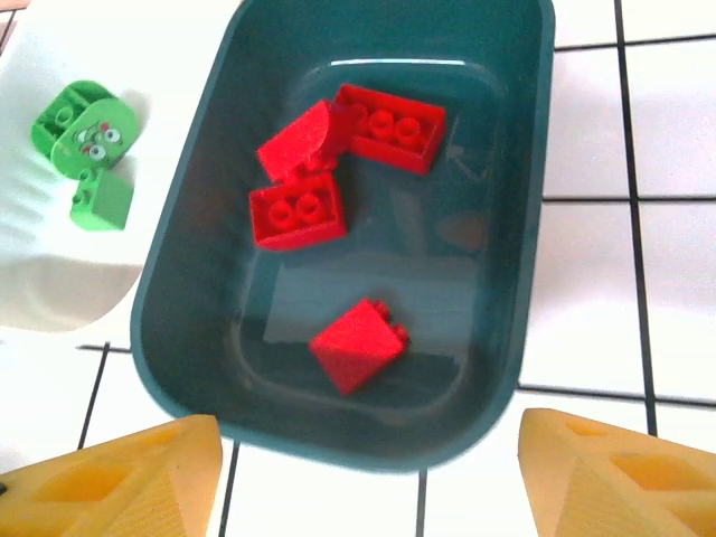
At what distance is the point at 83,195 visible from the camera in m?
0.27

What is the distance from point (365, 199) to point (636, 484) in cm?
21.1

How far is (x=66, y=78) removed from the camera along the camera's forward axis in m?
0.31

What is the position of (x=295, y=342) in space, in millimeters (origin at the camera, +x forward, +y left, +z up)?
(240, 33, -38)

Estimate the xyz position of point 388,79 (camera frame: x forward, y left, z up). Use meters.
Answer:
(0.276, -0.020, 0.121)

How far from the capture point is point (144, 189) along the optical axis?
0.993ft

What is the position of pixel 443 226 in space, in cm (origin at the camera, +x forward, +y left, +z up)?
(24.1, -4.7, 2.5)

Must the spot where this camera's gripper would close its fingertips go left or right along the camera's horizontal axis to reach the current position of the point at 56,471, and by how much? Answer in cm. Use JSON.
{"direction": "left", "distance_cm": 4.9}

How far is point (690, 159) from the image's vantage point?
22.7cm

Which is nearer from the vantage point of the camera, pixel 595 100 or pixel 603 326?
pixel 603 326

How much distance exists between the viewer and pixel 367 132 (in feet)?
0.82

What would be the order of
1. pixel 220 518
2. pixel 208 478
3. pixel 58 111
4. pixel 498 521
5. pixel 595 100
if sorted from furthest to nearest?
1. pixel 58 111
2. pixel 595 100
3. pixel 220 518
4. pixel 498 521
5. pixel 208 478

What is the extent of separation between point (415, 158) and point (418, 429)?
13.8cm

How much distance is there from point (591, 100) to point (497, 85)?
5.3cm

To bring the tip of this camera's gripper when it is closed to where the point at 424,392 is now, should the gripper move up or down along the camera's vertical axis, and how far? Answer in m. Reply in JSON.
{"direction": "down", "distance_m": 0.024}

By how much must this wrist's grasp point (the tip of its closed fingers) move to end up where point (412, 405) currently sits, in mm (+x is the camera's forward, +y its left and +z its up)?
(123, -25, -30)

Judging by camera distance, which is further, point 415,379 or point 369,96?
point 369,96

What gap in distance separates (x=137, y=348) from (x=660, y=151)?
275 millimetres

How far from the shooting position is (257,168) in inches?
10.36

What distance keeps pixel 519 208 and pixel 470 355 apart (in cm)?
7.5

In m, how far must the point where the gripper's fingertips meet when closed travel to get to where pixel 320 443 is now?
0.08

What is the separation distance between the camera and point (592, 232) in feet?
0.74

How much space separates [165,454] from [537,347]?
18.8 centimetres

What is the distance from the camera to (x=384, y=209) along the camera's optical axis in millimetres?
252

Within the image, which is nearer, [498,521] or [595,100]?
[498,521]

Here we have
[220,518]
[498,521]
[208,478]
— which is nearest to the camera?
[208,478]

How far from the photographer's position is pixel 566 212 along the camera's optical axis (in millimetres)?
233
